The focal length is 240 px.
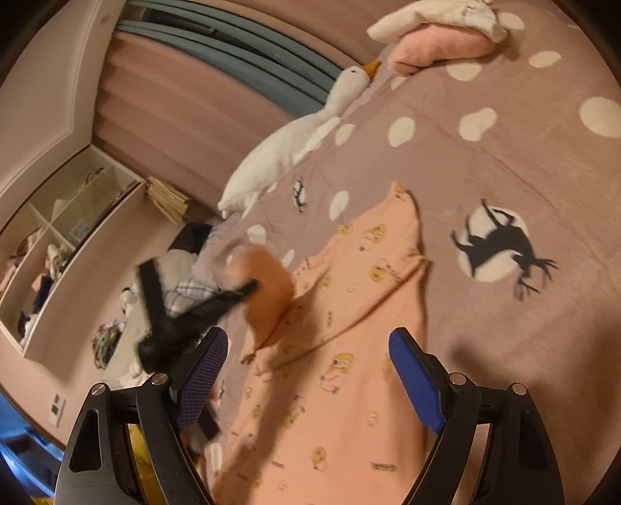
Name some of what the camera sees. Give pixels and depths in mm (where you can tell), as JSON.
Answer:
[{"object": "pink pillow", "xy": [439, 51]}, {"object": "mauve dotted bedspread", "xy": [505, 155]}, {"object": "small peach garment", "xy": [349, 330], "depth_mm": 254}, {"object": "white plush goose", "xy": [295, 136], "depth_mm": 747}]

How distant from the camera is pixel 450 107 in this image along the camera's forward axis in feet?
0.90

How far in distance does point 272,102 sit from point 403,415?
4.805ft

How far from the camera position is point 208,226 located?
5.563 feet

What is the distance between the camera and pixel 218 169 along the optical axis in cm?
151.9

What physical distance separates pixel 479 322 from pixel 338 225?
13.54 inches

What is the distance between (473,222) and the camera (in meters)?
0.17

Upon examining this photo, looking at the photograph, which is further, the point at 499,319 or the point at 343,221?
the point at 343,221

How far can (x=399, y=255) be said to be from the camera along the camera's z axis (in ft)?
0.76

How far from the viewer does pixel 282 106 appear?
114.1 centimetres

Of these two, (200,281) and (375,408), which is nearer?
(375,408)

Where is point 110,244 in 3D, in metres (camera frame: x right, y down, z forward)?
(-1.565, -0.172, 1.390)

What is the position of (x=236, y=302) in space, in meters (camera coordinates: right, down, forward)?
(-0.077, 0.037, 0.243)

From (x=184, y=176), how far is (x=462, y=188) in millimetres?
1887

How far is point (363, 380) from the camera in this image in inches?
7.68

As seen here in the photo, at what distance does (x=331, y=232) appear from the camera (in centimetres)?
46.4

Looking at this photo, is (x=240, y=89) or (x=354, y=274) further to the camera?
(x=240, y=89)

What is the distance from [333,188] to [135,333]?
1.33 metres
